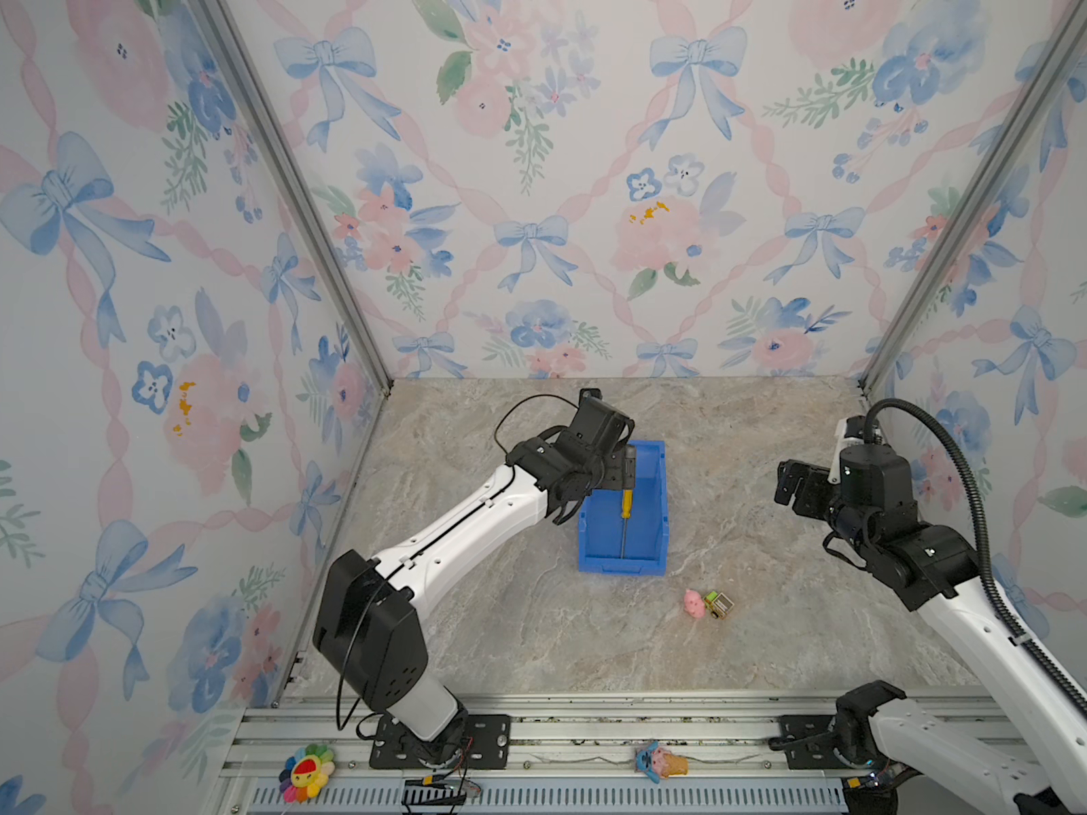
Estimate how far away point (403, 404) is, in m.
1.195
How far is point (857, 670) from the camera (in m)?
0.822
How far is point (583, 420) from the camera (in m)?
0.620
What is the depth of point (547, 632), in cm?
86.2
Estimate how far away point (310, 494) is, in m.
0.960
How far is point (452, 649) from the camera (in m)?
0.844
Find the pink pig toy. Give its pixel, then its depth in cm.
(693, 602), 86.1 cm
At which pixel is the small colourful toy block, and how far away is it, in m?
(718, 605), 0.852 m
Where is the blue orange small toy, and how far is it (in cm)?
(660, 761), 71.3 cm
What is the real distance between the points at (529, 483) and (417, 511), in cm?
55.4
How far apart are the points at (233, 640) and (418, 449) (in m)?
0.469
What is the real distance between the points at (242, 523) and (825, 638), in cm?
94.2
